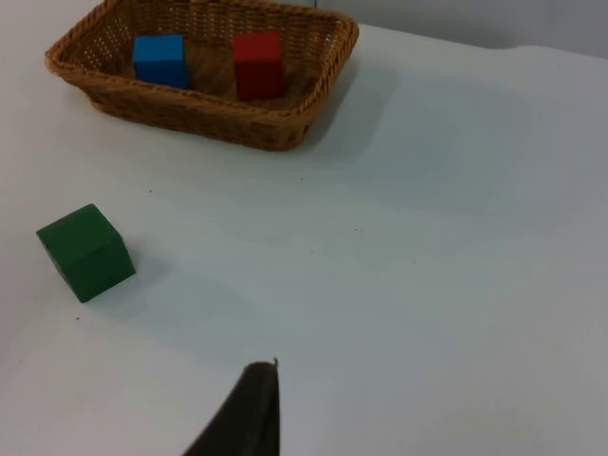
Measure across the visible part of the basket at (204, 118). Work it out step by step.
Real size ≈ 29.4 cm
Edge pixels: (65, 34), (333, 87)
Size in the image = √((333 - 65)² + (87 - 34)²) = 273 px
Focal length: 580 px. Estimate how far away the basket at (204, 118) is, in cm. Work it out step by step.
Depth = focal length × real size / size in the image = 580 × 29.4 / 273 = 62.5 cm
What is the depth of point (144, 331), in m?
0.452
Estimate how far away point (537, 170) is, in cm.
56.0
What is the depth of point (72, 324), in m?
0.459
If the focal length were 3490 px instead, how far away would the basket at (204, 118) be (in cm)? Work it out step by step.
Depth = focal length × real size / size in the image = 3490 × 29.4 / 273 = 375.8 cm
